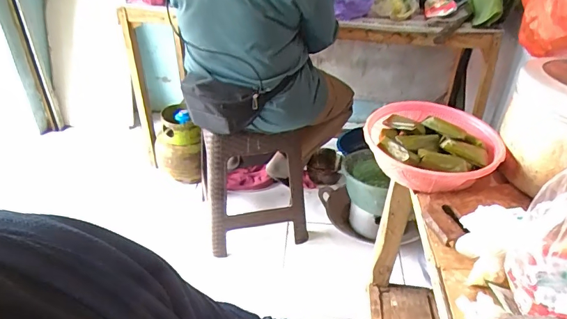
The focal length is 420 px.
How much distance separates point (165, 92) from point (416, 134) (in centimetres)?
185.1

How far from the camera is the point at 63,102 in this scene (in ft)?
6.956

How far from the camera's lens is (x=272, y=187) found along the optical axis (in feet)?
5.574

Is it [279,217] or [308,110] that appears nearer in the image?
[308,110]

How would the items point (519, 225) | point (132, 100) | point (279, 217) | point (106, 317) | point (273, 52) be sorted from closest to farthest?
point (106, 317) < point (519, 225) < point (273, 52) < point (279, 217) < point (132, 100)

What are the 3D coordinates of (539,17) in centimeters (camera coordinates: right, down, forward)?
(59.6, -33.1, 97.1)

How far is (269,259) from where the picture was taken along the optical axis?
151.1 centimetres

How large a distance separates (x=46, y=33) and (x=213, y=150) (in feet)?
4.715

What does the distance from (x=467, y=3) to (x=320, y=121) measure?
24.37 inches

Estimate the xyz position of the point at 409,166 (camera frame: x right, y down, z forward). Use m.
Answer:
(0.218, 0.011, 0.724)

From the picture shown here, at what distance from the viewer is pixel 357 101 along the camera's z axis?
1968 mm

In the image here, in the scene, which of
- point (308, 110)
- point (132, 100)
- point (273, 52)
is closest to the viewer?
point (273, 52)

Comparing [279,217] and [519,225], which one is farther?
[279,217]

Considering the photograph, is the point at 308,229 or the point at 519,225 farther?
the point at 308,229

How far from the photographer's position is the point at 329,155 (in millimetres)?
1772

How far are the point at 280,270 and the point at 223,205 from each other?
0.352 meters

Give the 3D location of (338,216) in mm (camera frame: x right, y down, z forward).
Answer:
(220, 228, 1656)

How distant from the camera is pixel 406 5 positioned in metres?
1.336

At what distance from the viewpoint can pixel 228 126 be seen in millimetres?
1210

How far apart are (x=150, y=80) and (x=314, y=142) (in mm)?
1305

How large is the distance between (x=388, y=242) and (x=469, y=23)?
0.763 metres

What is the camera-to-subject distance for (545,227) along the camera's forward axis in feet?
1.748

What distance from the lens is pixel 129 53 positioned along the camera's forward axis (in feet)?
6.103
